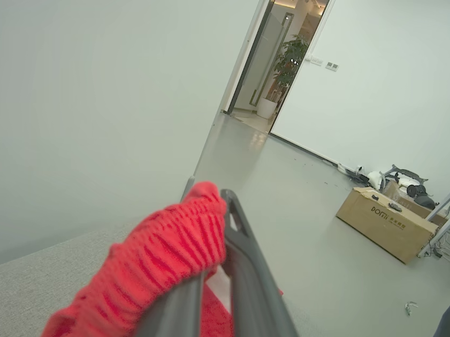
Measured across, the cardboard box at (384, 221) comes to 1.1 ft.
